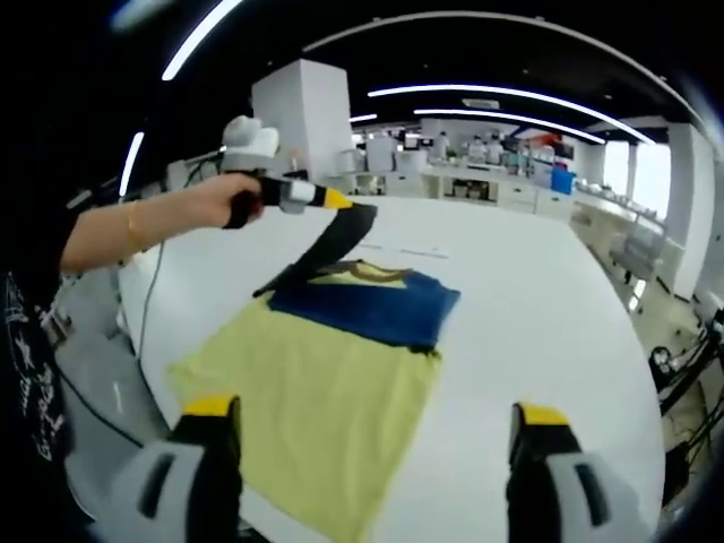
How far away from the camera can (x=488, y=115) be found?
4015 millimetres

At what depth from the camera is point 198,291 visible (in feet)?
1.593

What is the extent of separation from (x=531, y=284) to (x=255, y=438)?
0.521m

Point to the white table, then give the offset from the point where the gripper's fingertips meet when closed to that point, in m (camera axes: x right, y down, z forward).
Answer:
(532, 306), offset (0.268, -0.028, 0.221)

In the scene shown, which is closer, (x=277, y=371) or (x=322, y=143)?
(x=277, y=371)

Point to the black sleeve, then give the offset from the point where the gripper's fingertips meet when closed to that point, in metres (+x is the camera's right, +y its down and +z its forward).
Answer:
(326, 243), offset (-0.076, -0.121, 0.199)

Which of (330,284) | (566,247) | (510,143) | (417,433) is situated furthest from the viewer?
(510,143)

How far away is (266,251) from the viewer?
2.045 ft

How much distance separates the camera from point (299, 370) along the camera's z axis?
0.912ft

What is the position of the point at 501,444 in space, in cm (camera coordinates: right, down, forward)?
(12.7, 15.1, 17.2)

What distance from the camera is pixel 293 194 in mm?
253

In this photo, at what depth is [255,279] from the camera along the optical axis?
49.3cm

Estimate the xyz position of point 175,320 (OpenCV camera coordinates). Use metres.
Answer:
(-0.437, 0.068, 0.393)

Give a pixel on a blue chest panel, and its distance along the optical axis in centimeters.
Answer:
(368, 308), 37.3 centimeters

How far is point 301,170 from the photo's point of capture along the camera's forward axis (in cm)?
270.6

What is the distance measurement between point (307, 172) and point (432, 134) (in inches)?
149.84

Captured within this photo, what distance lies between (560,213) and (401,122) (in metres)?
4.744

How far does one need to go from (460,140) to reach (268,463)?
607.3 centimetres

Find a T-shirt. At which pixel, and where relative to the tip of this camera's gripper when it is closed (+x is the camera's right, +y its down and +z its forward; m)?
(306, 390), offset (-0.089, 0.062, 0.126)

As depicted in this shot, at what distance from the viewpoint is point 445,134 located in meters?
4.592

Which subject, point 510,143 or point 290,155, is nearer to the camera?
point 290,155
